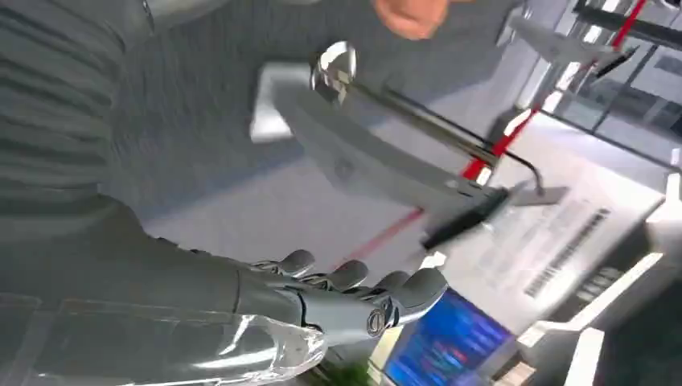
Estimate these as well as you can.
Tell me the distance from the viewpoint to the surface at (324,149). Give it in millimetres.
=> 1325 millimetres
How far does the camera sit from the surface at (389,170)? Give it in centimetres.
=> 117.4 centimetres
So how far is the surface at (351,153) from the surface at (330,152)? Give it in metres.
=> 0.102 metres
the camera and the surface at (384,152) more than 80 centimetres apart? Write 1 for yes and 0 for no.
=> 1
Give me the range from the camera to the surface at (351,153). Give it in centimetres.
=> 124.8 centimetres
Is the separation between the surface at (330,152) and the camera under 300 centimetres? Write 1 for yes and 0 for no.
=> 1
